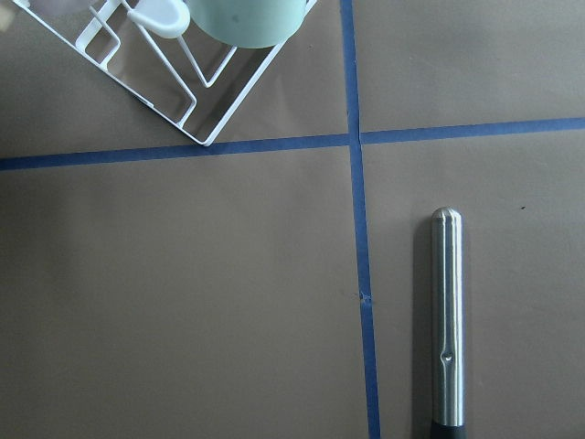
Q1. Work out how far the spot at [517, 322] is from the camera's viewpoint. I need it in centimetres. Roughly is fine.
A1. 36 centimetres

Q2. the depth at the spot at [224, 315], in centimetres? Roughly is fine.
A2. 35 centimetres

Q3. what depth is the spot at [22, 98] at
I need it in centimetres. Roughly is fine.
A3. 35 centimetres

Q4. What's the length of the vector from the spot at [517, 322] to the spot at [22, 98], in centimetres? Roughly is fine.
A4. 45 centimetres

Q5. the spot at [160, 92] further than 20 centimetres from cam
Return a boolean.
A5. true

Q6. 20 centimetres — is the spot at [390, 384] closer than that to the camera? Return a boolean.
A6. false

